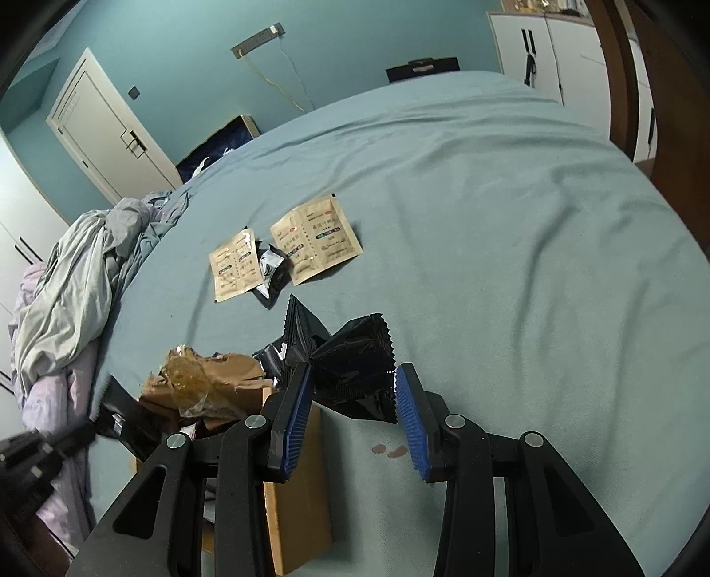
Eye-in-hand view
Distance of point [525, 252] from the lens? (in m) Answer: 0.218 m or so.
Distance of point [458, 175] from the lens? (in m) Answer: 0.305 m or so.
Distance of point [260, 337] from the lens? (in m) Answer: 0.282 m or so.
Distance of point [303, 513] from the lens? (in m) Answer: 0.138 m or so.
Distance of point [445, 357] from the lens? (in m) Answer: 0.202 m or so.
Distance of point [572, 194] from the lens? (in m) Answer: 0.226 m or so.
